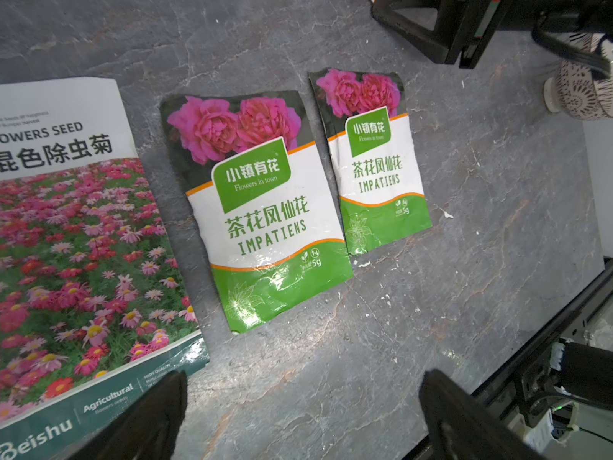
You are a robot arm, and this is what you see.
**How far into the scene is pixel (179, 86), counting from the camera?**
0.166 m

**How far into the scene is pixel (395, 227), counting from the camera?**
0.245 m

**Depth to pixel (492, 237), please.**
0.321 m

**quick q: pixel (121, 298) under 0.074 m from the cam? Return a boolean.**
false

